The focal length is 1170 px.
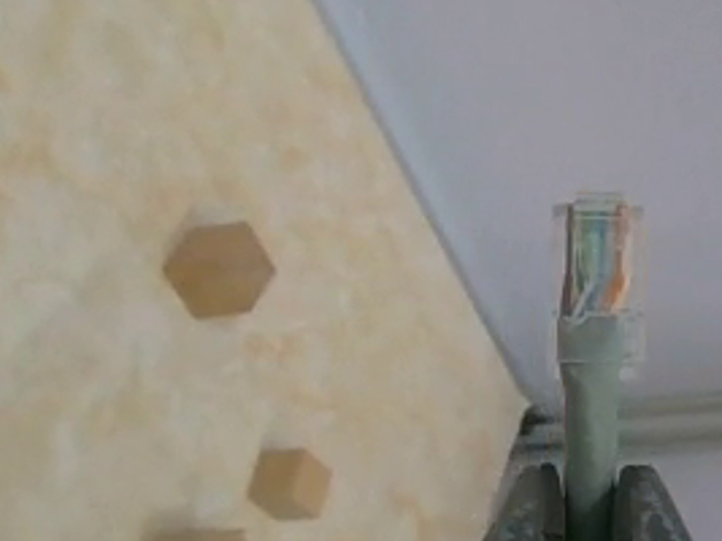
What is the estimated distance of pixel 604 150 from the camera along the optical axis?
2.306 feet

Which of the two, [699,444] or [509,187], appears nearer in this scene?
[509,187]

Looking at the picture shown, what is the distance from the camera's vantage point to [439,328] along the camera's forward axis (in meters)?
0.74

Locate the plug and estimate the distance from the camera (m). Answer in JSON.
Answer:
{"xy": [598, 255], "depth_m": 0.140}

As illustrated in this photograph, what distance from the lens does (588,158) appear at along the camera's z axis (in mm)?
712

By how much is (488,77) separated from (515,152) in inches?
2.19

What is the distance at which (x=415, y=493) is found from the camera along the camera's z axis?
2.281 feet

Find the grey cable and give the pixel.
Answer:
(593, 401)

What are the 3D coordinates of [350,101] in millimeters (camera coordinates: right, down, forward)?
(-3, -95, 682)

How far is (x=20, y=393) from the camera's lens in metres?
0.47

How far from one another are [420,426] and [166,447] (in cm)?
21.3

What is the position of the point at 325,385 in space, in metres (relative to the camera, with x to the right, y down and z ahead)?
(-0.015, 0.061, 0.635)

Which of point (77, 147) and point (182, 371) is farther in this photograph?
point (182, 371)

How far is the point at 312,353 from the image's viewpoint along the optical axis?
2.053 ft

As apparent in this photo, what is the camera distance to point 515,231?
2.537ft

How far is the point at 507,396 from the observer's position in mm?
810

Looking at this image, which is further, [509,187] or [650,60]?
[509,187]

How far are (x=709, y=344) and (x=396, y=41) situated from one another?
297 mm

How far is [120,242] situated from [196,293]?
0.139ft
